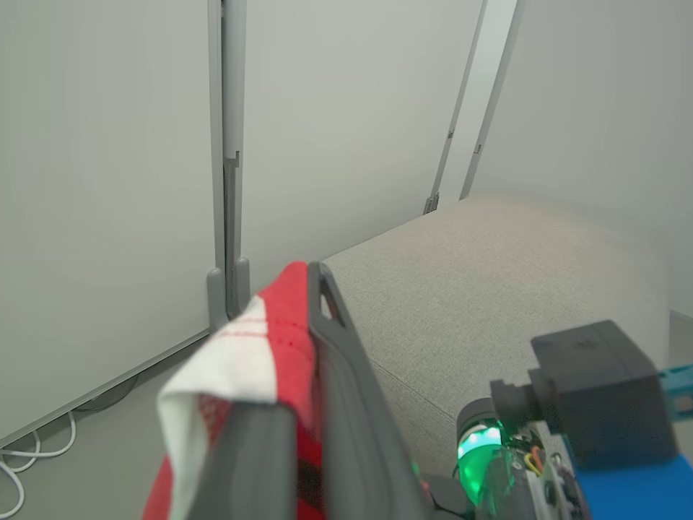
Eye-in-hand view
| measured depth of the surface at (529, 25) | 119.7 centimetres |
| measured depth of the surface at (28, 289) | 48.9 centimetres |
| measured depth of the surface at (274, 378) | 6.4 centimetres |
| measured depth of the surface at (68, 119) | 45.0 centimetres |
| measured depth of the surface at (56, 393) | 58.8 centimetres |
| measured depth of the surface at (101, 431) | 65.7 centimetres |
